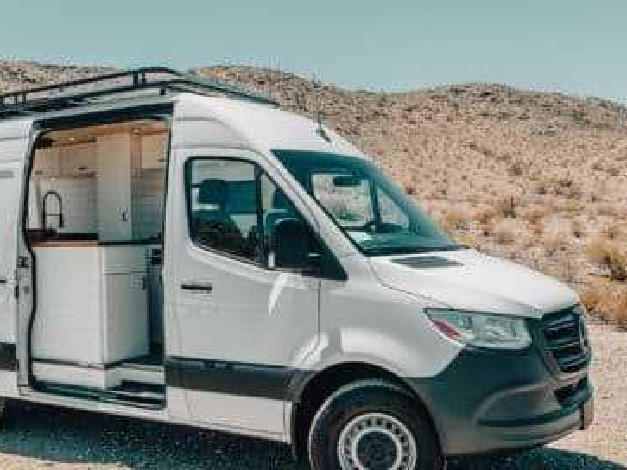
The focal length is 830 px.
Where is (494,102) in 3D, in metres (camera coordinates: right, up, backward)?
(16.58, 12.14, -77.96)

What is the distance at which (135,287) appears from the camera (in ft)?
23.3

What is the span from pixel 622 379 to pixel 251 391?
19.0ft

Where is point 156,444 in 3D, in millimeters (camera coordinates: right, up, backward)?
(-1343, -1793, -7032)

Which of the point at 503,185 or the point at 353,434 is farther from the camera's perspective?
the point at 503,185

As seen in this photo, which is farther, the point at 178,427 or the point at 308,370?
the point at 178,427

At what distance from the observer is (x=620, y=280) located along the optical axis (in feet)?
67.8

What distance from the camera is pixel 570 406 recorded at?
5.39 meters

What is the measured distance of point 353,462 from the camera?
5.31m

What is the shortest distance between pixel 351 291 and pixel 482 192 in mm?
43389

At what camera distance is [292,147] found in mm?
5982

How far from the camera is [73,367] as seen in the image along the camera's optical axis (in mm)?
6749

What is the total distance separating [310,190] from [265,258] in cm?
55

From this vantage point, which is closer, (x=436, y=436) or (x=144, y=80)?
(x=436, y=436)

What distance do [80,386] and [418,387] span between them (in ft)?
10.0

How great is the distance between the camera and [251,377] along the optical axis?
5.62m

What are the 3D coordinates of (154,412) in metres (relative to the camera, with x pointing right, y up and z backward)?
(-1.18, -1.32, -6.12)

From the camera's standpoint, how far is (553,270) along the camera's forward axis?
21.1 metres

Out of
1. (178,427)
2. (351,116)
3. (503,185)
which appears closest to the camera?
(178,427)

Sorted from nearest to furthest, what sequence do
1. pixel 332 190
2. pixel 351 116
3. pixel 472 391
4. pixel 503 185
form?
pixel 472 391 → pixel 332 190 → pixel 503 185 → pixel 351 116

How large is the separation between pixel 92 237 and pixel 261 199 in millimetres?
3200

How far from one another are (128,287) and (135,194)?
4.95 ft

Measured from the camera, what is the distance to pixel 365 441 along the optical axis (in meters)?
5.29
